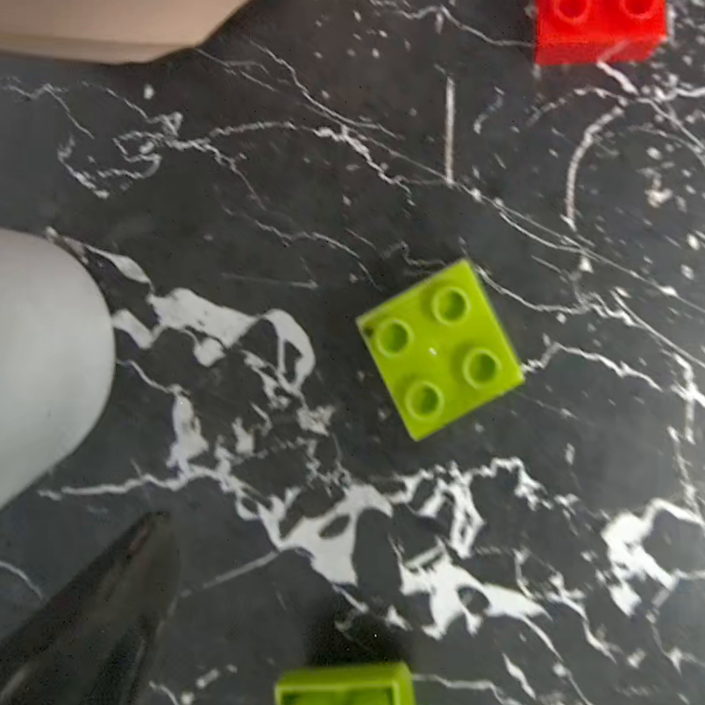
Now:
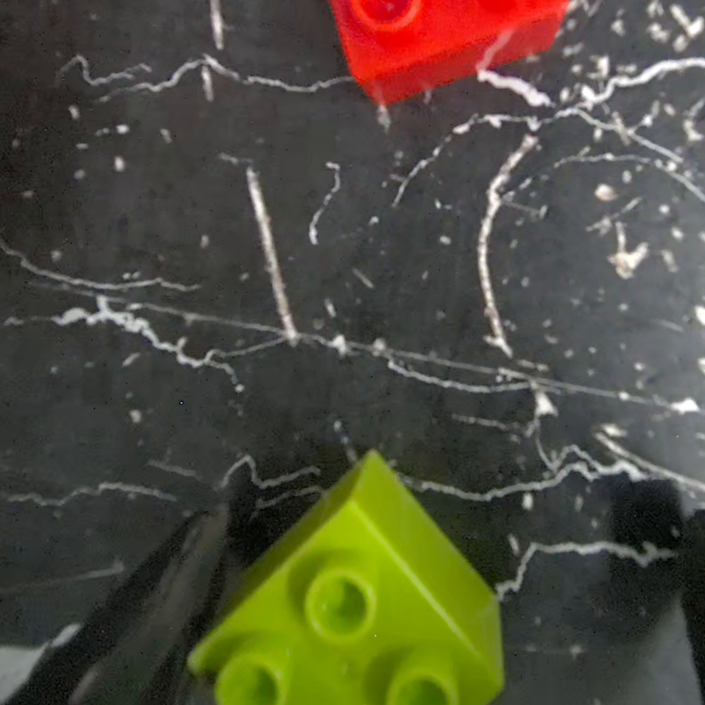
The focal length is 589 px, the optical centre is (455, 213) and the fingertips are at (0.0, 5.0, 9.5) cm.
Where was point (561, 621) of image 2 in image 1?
[562, 393]
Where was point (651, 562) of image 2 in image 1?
[624, 375]
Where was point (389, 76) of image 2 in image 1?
[553, 48]
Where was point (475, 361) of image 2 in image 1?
[552, 228]
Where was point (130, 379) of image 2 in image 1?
[349, 178]
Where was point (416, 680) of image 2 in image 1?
[481, 355]
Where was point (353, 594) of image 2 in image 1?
[459, 302]
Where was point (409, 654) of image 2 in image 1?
[480, 343]
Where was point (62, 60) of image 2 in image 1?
out of view
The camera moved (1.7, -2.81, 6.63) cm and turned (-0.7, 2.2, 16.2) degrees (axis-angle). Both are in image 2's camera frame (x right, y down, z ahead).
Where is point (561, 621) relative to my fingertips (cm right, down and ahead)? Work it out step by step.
Match in image 1: (562, 393)
Lens distortion: small
Corrected for the turn = (562, 393) rotated by (0.7, -2.2, -16.2) degrees = (583, 351)
Shift in y = 351 − 621 = -270 px
Pixels from centre = 351 − 213 = 138 px
Depth = (focal length × move down − pixels from centre × move ahead) / shift = (589 × (-2.81) − 138 × 6.63) / (-270) = (-1655.09 − 914.94) / (-270) = -2570.03 / (-270) = 9.5 cm
Right of the camera ≈ 1.7 cm
Down from the camera ≈ 6.2 cm
From the fingertips = (right, down, depth) − fingertips = (1.7, 6.2, 9.5) − (0.0, 5.0, 9.5) = (1.7, 1.2, 0.0) cm
Is that point where the fingertips would close? maybe
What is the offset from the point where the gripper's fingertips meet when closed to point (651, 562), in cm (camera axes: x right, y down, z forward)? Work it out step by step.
Match in image 1: (624, 375)
Lens distortion: small
Corrected for the turn = (624, 375) rotated by (0.7, -2.2, -16.2) degrees = (636, 316)
Shift in y = 316 − 562 = -246 px
Pixels from centre = 316 − 213 = 103 px
Depth = (focal length × move down − pixels from centre × move ahead) / shift = (589 × (-2.81) − 103 × 6.63) / (-246) = (-1655.09 − 682.89) / (-246) = -2337.98 / (-246) = 9.5 cm
Right of the camera ≈ 3.2 cm
Down from the camera ≈ 5.3 cm
From the fingertips = (right, down, depth) − fingertips = (3.2, 5.3, 9.5) − (0.0, 5.0, 9.5) = (3.2, 0.3, 0.0) cm
Is that point where the fingertips would close? maybe
